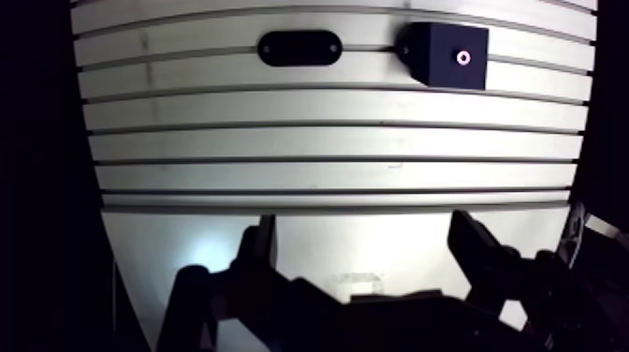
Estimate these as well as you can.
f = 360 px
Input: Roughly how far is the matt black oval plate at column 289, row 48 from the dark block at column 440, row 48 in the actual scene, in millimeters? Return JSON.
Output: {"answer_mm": 177}
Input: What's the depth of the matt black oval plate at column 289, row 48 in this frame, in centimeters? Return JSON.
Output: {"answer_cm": 41.3}
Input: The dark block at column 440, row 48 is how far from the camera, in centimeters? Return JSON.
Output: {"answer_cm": 35.8}
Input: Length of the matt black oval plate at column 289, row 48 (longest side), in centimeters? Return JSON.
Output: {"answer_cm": 10.3}
